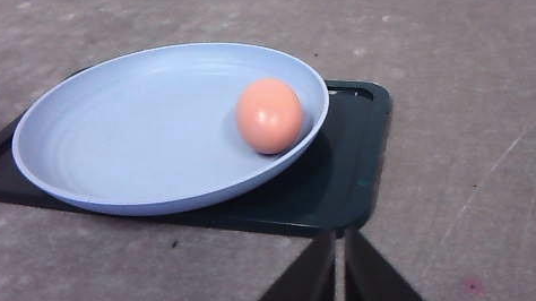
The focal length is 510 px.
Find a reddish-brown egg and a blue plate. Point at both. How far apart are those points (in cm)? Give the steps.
Reddish-brown egg: pixel (269, 115), depth ~ 31.6 cm
Blue plate: pixel (136, 132), depth ~ 36.4 cm
Gap across the image ~ 10.1 cm
Depth gap = 36.4 - 31.6 = 4.8 cm
Total distance = sqrt(gap across the image**2 + depth gap**2) = sqrt(10.1**2 + 4.8**2) = 11.2 cm
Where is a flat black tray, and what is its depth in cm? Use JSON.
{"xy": [345, 178], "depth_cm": 32.2}
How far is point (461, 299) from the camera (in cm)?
25.0
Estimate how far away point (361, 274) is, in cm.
9.7
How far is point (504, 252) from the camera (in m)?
0.27
